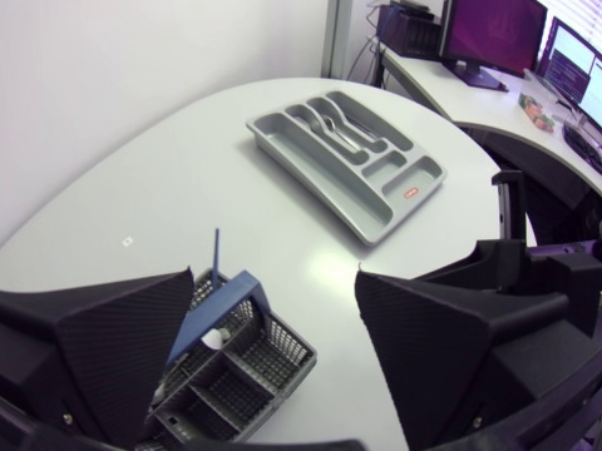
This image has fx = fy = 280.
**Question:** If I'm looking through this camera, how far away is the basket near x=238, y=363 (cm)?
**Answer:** Approximately 25.3 centimeters

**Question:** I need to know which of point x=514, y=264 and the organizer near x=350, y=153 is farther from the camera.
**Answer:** The organizer near x=350, y=153

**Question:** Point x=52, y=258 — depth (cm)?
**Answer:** Approximately 38.8 centimeters

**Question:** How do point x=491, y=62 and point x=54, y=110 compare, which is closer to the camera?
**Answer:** Point x=54, y=110

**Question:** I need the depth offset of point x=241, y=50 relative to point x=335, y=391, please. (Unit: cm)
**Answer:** Approximately 41.5 centimeters

